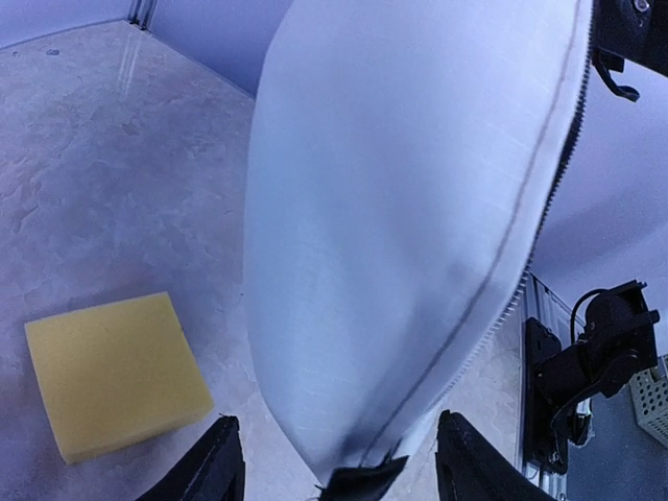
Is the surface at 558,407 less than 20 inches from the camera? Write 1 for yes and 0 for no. 1
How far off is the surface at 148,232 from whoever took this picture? ~9.6 inches
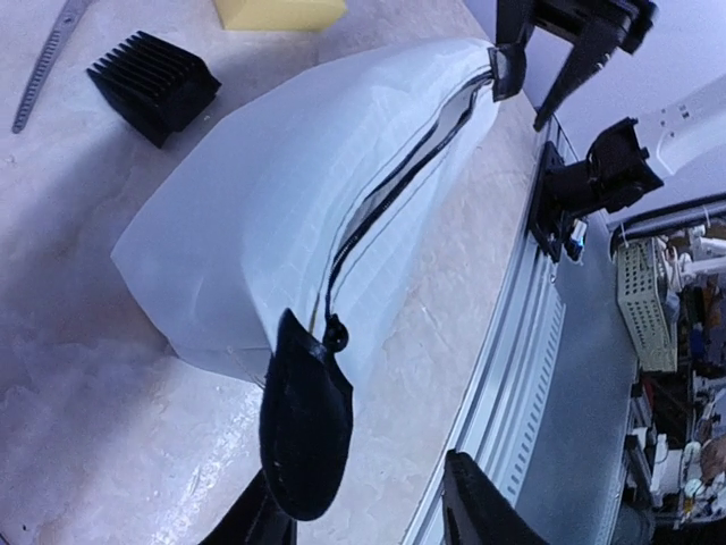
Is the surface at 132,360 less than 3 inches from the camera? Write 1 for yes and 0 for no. 0
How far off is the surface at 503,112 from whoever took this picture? ~17.3 inches
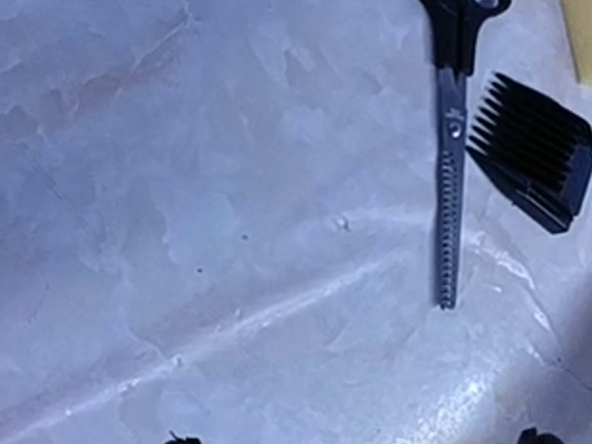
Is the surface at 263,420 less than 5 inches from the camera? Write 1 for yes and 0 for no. 0
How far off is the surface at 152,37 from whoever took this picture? ~8.5 inches
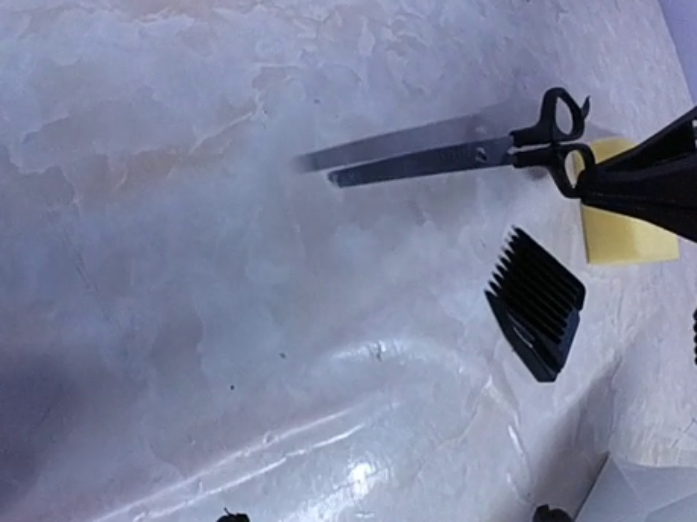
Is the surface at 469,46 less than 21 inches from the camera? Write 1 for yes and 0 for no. 1
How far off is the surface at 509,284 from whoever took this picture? ~8.7 inches
